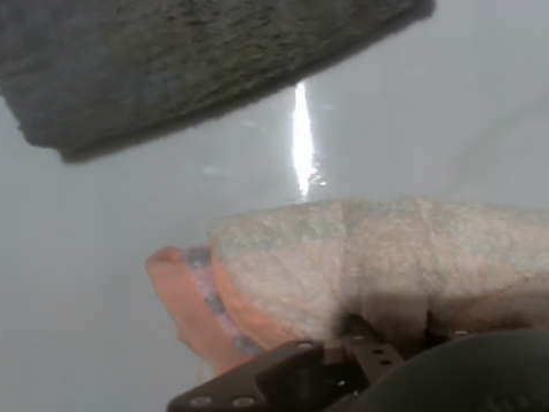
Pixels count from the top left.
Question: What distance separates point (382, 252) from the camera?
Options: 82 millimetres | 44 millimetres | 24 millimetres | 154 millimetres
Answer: 154 millimetres

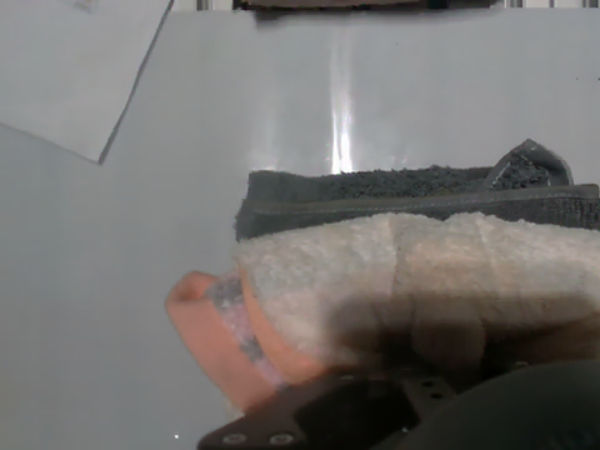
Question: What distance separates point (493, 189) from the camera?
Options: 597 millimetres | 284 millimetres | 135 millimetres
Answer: 284 millimetres

